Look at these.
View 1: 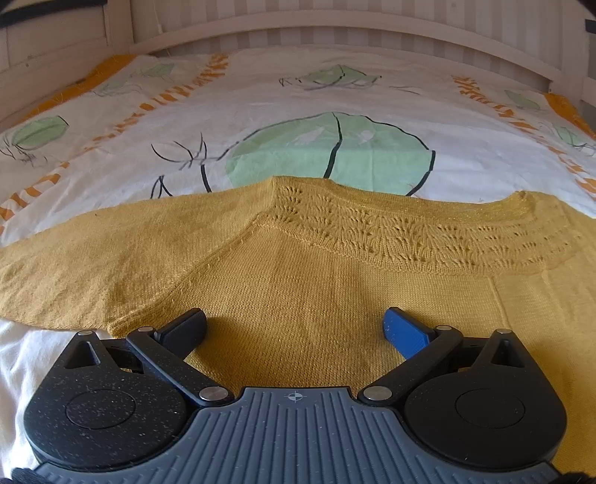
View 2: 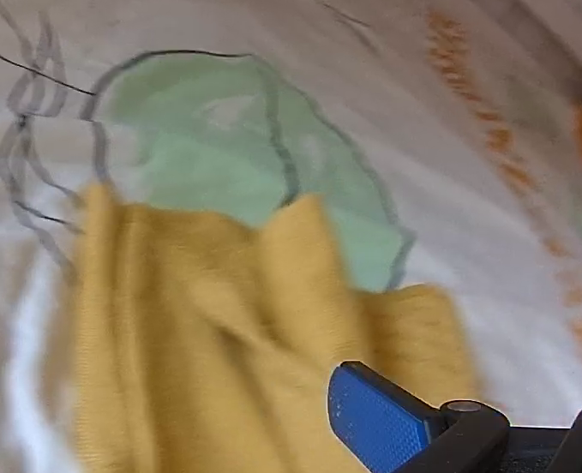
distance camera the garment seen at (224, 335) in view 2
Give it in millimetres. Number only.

265

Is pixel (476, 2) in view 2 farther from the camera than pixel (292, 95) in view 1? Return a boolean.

true

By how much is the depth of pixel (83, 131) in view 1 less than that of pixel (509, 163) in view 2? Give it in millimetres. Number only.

380

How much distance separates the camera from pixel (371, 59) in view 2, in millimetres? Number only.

680

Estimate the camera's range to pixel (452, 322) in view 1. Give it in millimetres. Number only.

113

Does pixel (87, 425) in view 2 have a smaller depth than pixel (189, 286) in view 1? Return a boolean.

false

